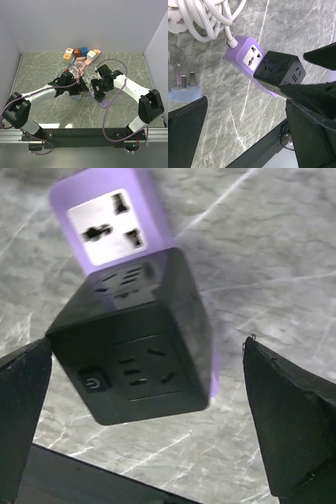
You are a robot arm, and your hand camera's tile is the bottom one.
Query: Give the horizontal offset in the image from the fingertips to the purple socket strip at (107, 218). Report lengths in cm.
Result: left 2
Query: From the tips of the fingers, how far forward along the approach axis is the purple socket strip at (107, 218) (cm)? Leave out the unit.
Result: 7
